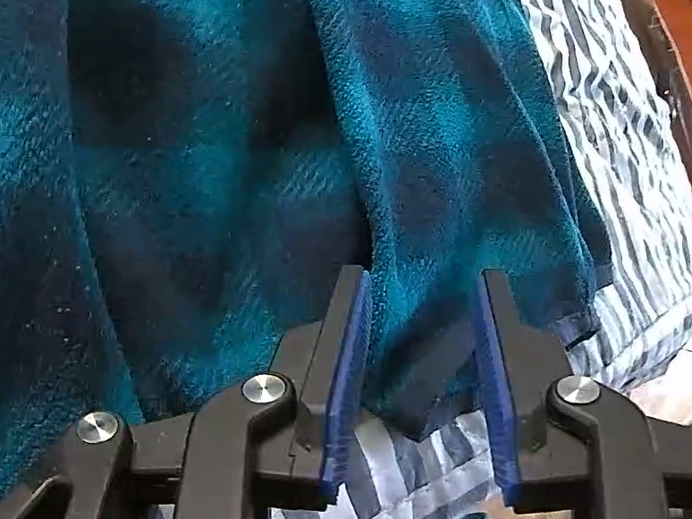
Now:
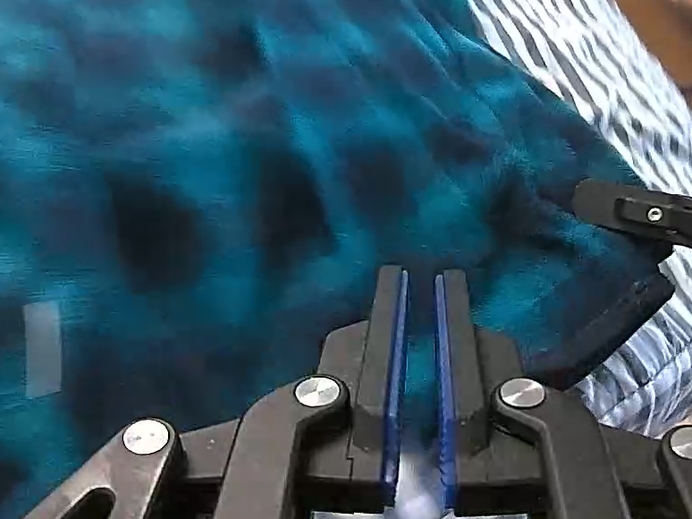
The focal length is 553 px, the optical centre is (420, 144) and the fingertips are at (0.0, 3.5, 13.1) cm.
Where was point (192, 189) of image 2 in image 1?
[185, 16]
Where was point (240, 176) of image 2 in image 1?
[244, 16]
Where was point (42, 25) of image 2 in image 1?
out of view
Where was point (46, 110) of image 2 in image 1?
out of view
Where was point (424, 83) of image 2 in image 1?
out of view
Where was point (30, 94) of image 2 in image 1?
out of view
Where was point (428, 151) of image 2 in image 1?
[446, 41]
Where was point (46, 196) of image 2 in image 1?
out of view
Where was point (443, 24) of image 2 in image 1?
out of view
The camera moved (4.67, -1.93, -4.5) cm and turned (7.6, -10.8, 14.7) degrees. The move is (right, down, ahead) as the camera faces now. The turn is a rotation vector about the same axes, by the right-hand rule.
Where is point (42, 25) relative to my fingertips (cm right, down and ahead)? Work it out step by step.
Same point in image 1: out of view, so can't triangulate
Depth by eye ~ 19.1 cm
Right of the camera ~ -16.1 cm
Down from the camera ~ -5.1 cm
From the fingertips = (right, down, depth) - fingertips = (-16.1, -5.1, 19.1) - (0.0, 3.5, 13.1) = (-16.1, -8.6, 6.0) cm
Between the fingers? no
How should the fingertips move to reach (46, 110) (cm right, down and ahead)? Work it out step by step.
Same point in image 1: out of view, so can't triangulate
Depth by eye ~ 17.0 cm
Right of the camera ~ -13.8 cm
Down from the camera ~ -1.2 cm
From the fingertips = (right, down, depth) - fingertips = (-13.8, -1.2, 17.0) - (0.0, 3.5, 13.1) = (-13.8, -4.7, 3.9) cm
Between the fingers? no
